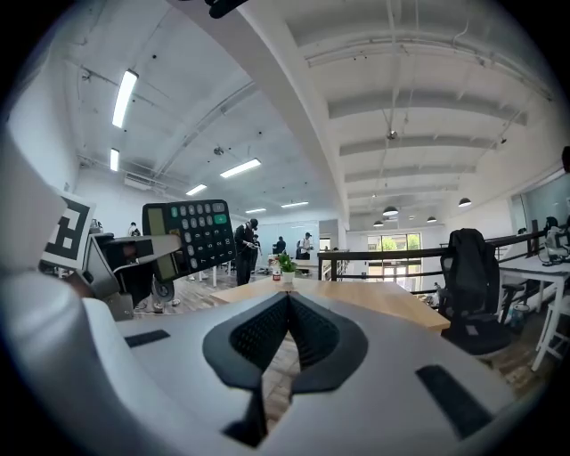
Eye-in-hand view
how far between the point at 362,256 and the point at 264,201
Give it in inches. 266.2 in
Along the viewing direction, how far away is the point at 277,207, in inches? 284.6 in
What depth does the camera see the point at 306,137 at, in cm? 121.6 cm
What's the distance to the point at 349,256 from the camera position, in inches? 50.6 in
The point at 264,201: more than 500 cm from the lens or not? yes
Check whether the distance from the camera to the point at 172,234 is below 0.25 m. yes
